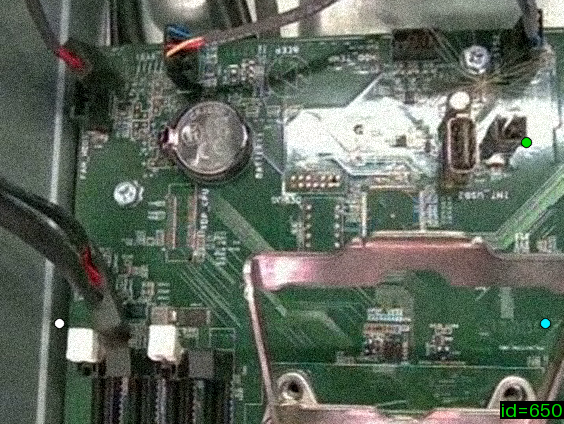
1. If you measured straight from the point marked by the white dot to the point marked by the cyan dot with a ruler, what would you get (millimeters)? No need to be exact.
127 mm.
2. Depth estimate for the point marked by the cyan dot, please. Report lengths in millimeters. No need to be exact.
154 mm.
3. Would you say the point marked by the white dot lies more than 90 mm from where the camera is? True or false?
True.
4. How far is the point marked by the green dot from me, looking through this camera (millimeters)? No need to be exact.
163 mm.
